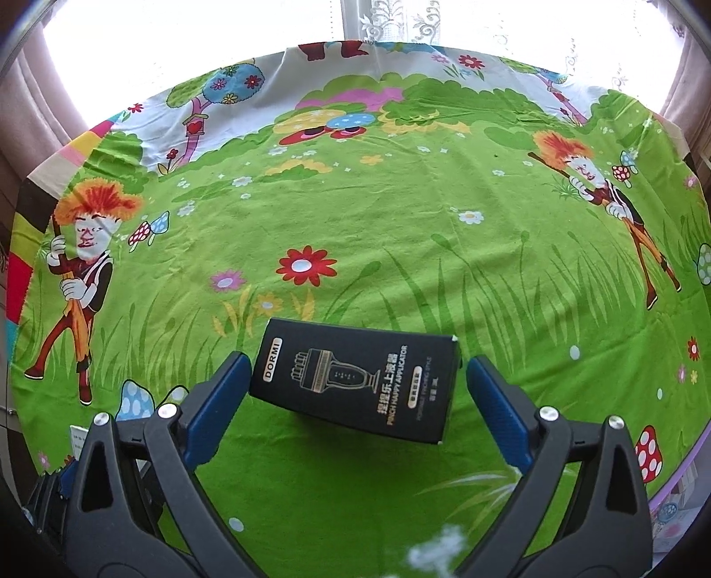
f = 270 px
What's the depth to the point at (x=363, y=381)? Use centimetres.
10.1
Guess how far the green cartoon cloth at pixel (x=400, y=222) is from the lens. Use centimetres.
19.6
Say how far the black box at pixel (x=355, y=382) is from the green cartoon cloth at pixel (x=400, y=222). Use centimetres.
12.8
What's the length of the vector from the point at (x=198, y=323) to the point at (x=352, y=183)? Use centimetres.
16.3
